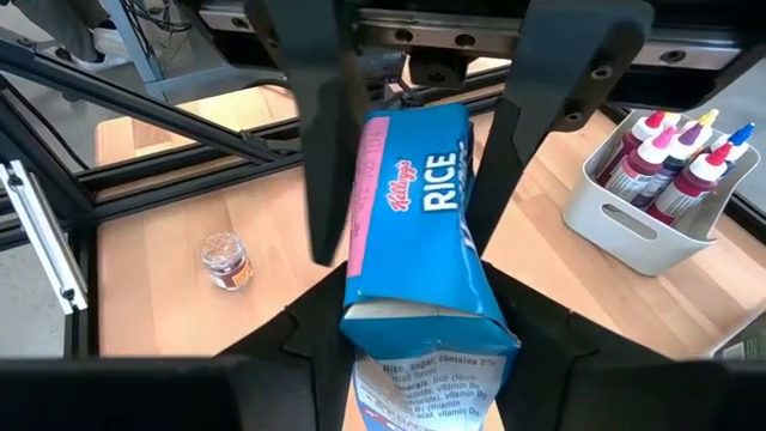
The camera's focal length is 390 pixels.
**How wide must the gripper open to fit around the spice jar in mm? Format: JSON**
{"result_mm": 38}

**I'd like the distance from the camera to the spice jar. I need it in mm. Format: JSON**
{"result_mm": 371}

